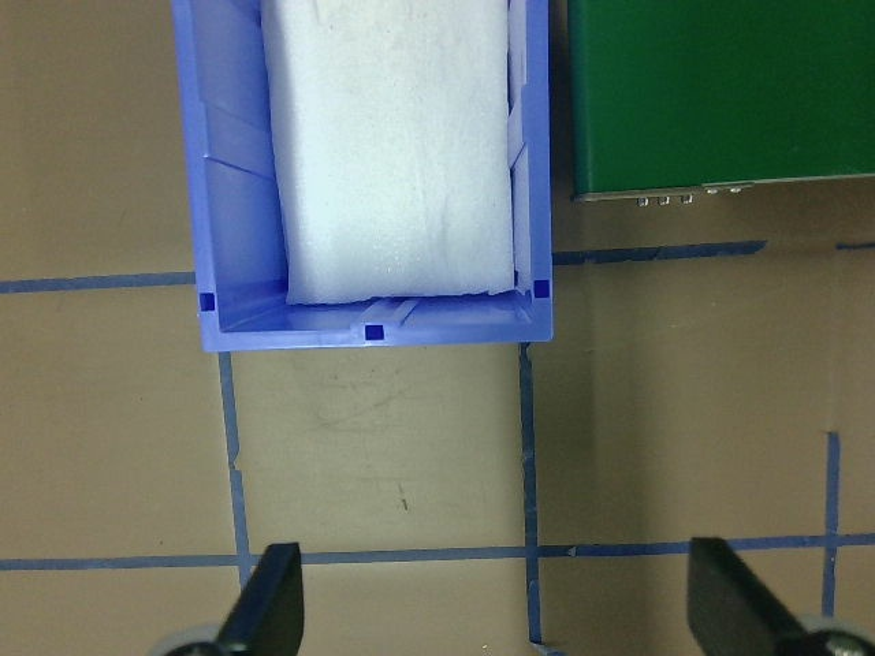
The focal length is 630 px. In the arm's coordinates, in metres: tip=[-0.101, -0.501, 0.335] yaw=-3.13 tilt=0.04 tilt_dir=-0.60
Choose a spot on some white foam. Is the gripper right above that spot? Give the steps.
White foam: at (390, 88)
Going straight down, the gripper lands at: (475, 364)
Offset right in the picture ≈ -0.057 m
Offset up in the picture ≈ 0.201 m
Picture right, in the arm's axes = (cos(yaw), sin(yaw)) = (cos(-3.13), sin(-3.13)) = (-1.000, -0.012)
Picture up, in the arm's axes = (-sin(yaw), cos(yaw)) = (0.012, -1.000)
Move = offset right × picture right + offset up × picture up = -0.057 × (-1.000, -0.012) + 0.201 × (0.012, -1.000) = (0.059, -0.200) m
Target = tip + move = (-0.101, -0.501) + (0.059, -0.200) = (-0.042, -0.701) m
Length of the move = √(0.059² + (-0.200)²) = 0.209 m
Lined up (within 0.02 m)? 0.209 ≥ 0.02, so no
